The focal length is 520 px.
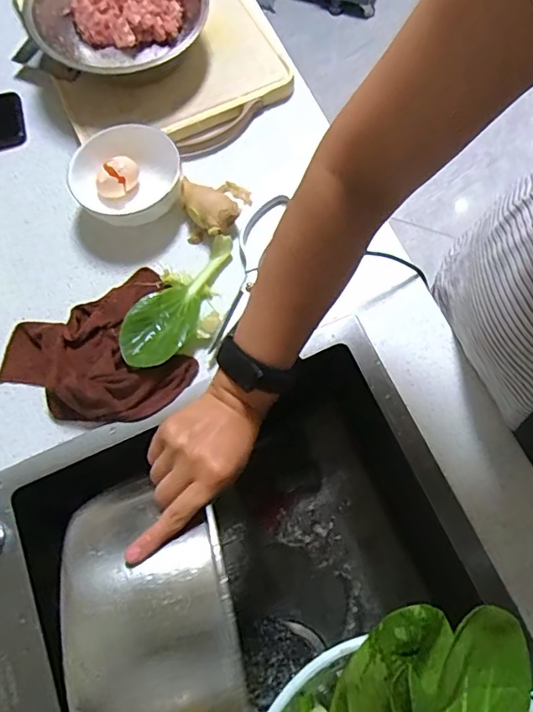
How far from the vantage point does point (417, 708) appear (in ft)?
1.060

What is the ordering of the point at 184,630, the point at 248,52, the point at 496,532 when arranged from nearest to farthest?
the point at 184,630 → the point at 496,532 → the point at 248,52

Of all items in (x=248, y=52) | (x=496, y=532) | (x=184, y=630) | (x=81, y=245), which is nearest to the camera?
(x=184, y=630)

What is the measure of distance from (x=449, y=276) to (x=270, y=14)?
69.34 inches

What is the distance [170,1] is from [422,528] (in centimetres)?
78.0

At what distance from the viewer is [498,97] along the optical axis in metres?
0.268

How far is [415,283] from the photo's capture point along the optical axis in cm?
55.4

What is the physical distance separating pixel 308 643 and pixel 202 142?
618mm

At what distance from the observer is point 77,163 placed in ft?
1.940

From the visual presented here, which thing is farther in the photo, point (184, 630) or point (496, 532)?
point (496, 532)

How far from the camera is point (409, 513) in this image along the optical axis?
718 mm

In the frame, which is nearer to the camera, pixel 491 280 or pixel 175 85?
pixel 491 280

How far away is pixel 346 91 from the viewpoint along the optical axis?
69.37 inches

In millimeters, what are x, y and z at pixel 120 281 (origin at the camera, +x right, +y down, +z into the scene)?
(-158, -85, 591)

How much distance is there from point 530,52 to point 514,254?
0.616 ft

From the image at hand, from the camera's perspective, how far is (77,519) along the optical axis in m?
0.461

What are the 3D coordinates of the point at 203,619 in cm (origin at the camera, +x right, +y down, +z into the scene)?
(-4.4, 19.8, 41.5)

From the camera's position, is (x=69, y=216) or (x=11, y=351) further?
(x=69, y=216)

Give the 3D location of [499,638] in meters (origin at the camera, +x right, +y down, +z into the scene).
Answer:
(0.150, 0.178, 0.327)

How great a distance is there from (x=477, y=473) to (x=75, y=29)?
72.8 cm

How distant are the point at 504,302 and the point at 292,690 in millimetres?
321

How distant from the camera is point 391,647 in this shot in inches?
12.93

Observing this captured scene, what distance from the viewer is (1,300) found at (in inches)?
23.88
